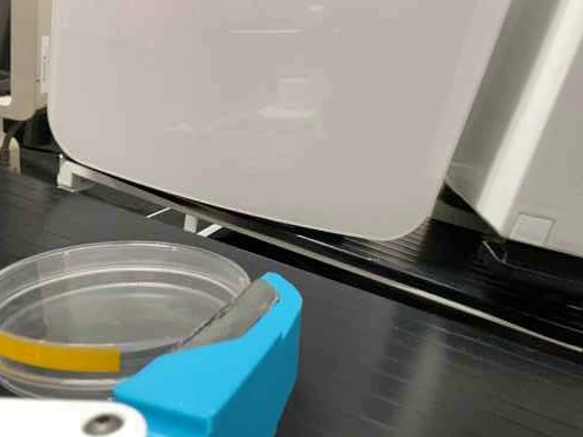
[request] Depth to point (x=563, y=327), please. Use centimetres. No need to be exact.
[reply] 29 cm
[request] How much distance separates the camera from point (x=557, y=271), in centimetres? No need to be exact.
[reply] 30 cm
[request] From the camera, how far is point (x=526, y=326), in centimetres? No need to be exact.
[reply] 30 cm
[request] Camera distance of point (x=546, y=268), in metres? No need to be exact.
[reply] 0.30 m
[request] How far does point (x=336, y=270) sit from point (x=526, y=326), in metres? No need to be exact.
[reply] 0.11 m
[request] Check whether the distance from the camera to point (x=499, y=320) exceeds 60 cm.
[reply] No
